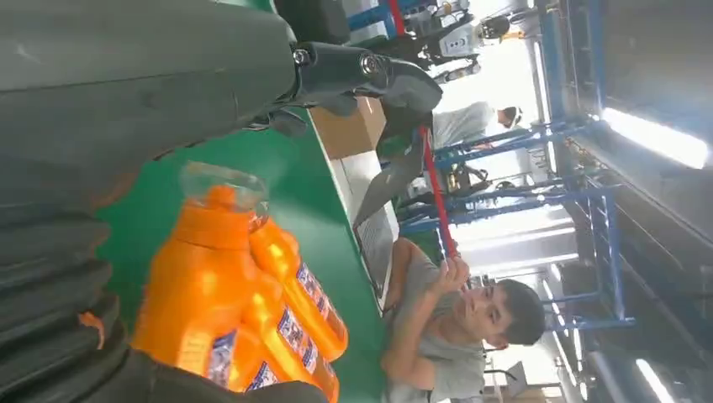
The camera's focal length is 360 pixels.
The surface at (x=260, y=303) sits 0.418 m from the camera.
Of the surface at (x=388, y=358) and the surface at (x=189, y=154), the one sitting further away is the surface at (x=388, y=358).
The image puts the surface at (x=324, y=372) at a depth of 0.502 m.
